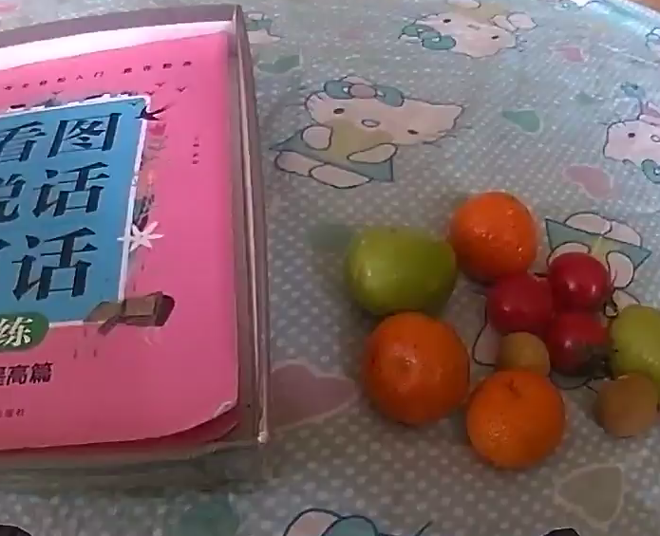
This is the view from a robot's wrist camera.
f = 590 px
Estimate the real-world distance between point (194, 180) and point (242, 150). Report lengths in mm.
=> approx 28 millimeters
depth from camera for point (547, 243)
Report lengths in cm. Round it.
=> 30 centimeters from the camera.
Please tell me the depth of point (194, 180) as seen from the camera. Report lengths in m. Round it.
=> 0.28 meters from the camera.
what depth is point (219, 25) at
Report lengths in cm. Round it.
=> I'd estimate 36 centimeters.
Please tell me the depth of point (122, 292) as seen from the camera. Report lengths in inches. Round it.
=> Looks like 9 inches.
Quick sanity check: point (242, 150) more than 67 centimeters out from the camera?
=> Nope
